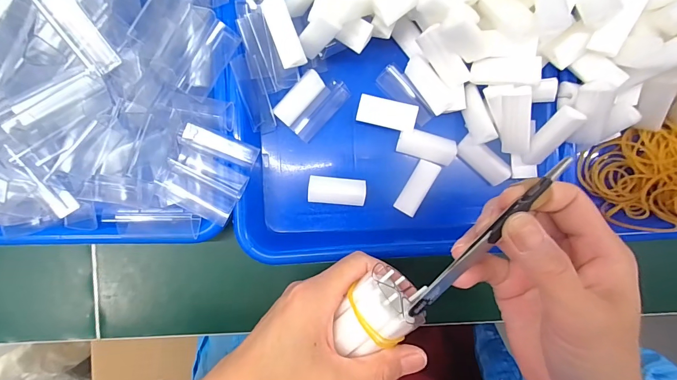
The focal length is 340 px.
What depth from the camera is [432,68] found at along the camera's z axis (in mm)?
258

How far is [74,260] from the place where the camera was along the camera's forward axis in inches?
11.07

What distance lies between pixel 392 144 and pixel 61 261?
28.8 centimetres

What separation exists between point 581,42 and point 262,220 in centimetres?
25.9

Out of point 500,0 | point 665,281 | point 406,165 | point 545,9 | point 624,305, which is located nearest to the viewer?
point 624,305

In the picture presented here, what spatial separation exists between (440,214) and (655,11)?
191mm

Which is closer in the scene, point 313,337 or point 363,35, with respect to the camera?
point 313,337

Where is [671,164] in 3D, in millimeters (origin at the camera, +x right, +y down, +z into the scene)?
(256, -19, 265)

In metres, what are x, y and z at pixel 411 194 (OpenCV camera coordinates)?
(0.058, 0.003, 0.275)

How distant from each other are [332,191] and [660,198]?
0.262m

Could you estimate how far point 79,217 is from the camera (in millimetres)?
246

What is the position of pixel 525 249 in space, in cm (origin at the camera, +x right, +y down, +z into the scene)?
(9.6, 3.0, 17.6)

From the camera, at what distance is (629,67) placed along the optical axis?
0.735ft

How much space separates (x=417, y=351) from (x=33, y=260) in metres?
0.314

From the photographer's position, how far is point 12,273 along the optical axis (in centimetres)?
28.9

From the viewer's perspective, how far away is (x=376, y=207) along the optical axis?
0.285m

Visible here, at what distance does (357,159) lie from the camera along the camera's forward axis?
28.4 centimetres

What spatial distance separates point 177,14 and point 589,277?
1.000ft

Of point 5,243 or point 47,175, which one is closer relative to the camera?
point 47,175

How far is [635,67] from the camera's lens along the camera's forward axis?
0.729 ft

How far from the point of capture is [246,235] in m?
0.261

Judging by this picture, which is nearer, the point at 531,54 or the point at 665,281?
the point at 531,54

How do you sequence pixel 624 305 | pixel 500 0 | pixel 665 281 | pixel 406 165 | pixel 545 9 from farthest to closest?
pixel 665 281 > pixel 406 165 > pixel 500 0 > pixel 545 9 > pixel 624 305
